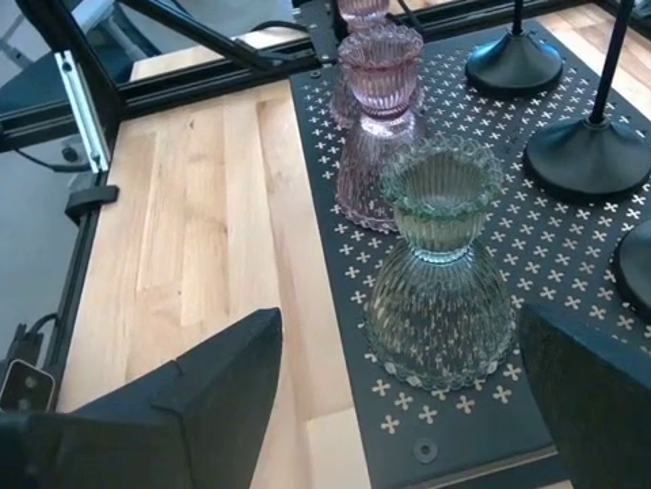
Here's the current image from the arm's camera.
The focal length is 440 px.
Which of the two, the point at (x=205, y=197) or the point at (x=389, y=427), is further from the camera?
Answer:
point at (x=205, y=197)
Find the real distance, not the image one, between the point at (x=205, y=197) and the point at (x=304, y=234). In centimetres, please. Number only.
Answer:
14.0
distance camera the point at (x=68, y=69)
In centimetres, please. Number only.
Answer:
58.8
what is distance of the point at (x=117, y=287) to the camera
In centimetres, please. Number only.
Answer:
45.0
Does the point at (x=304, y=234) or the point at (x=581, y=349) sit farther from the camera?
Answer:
point at (x=304, y=234)
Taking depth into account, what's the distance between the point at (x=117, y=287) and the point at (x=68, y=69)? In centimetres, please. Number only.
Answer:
32.3
